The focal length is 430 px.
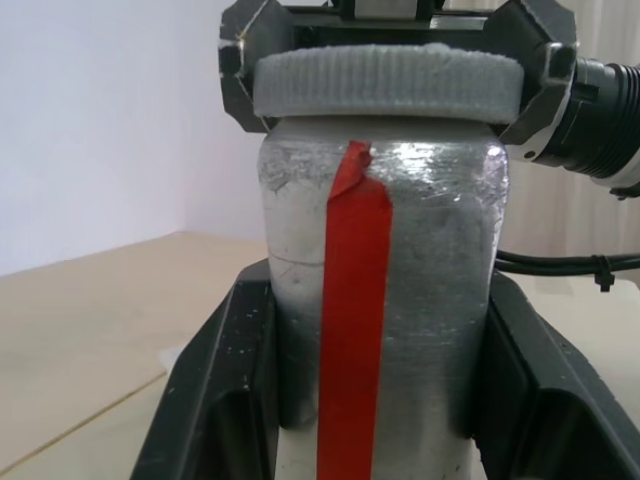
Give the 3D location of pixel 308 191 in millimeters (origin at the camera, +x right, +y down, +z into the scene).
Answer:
(-2, -7, 64)

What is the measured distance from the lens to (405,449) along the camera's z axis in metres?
0.070

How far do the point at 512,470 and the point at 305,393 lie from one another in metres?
0.033

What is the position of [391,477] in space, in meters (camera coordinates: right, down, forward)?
(0.012, 0.040, 0.072)

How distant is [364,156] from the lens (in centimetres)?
6.1

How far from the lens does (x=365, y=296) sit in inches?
2.46

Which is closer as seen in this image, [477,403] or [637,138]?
[477,403]

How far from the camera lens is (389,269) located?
0.201 ft

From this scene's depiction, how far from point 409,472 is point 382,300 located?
3.3cm

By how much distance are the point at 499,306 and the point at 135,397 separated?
0.298m

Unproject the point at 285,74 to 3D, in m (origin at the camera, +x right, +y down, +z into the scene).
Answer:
(-0.005, -0.024, 0.063)

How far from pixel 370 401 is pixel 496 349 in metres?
0.021

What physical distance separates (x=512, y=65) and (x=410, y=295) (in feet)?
0.122

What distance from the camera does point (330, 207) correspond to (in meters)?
0.062

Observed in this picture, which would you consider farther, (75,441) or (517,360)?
(75,441)

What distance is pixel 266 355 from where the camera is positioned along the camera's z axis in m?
0.064

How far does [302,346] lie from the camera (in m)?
0.070

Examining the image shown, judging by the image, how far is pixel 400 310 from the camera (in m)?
0.063

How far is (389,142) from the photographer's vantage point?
6.2 centimetres
